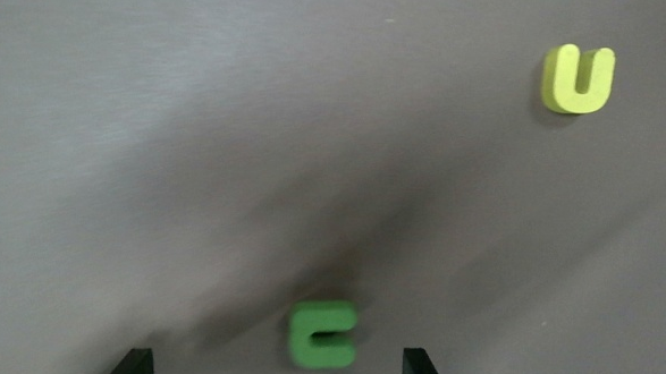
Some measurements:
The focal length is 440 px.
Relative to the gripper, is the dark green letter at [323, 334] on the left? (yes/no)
no
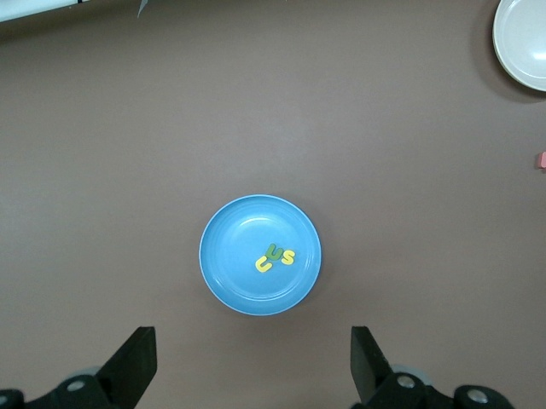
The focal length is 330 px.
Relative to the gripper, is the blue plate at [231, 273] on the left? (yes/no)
yes
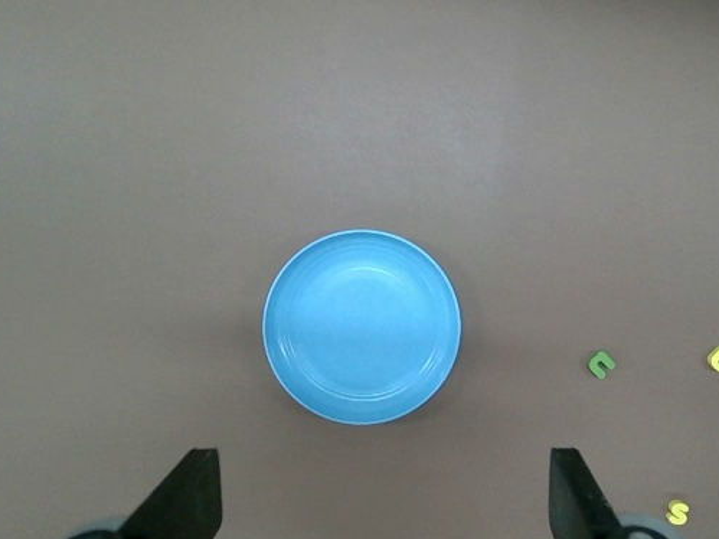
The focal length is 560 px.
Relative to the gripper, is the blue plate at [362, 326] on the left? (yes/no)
yes
